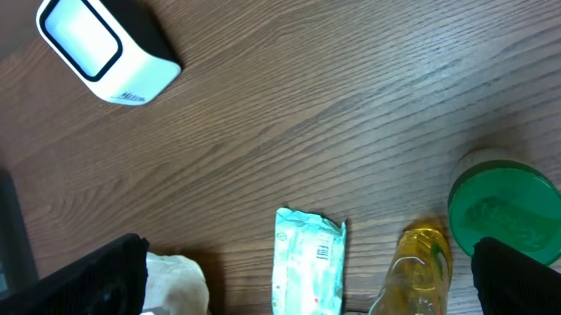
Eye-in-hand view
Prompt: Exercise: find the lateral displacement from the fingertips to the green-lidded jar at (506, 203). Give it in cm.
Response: right: 11.1 cm

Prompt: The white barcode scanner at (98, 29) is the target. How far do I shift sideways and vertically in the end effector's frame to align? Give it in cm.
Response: left: 22.5 cm and up: 3.2 cm

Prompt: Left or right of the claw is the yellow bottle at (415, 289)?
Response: right

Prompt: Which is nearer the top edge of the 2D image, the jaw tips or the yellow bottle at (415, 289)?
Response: the jaw tips

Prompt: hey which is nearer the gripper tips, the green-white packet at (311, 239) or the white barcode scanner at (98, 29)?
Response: the green-white packet

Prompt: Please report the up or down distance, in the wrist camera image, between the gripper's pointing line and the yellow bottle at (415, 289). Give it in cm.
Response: down: 11.1 cm

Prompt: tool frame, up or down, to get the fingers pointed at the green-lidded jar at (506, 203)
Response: down

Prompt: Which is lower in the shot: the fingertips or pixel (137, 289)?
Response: pixel (137, 289)

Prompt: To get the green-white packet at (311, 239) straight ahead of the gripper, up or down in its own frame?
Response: down

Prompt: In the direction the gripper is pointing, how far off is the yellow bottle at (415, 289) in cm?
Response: 7.9 cm

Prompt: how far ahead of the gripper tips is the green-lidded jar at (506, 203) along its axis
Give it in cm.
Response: 8.6 cm

